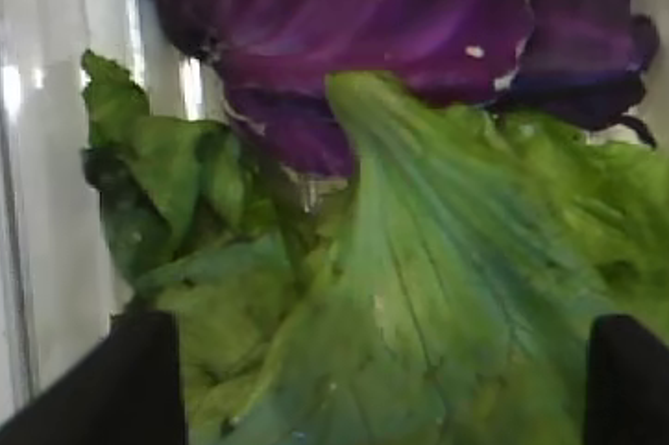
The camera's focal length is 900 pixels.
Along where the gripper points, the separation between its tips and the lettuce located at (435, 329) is 2 in.
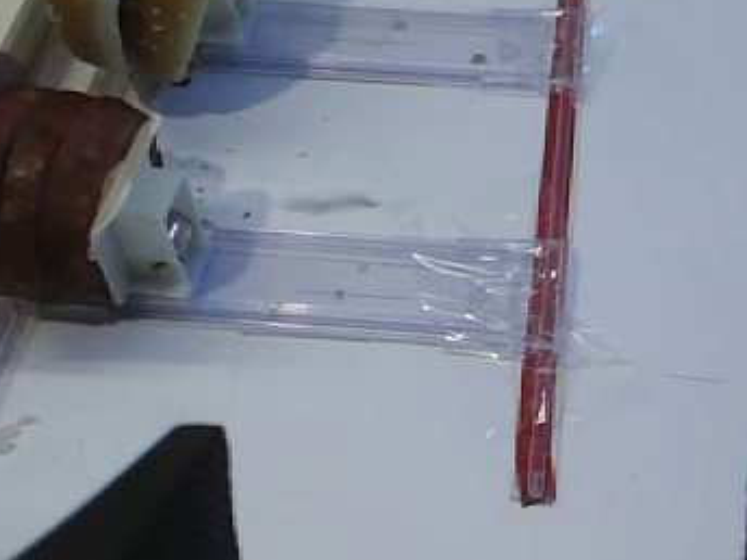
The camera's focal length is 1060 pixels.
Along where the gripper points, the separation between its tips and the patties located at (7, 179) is 7 in.
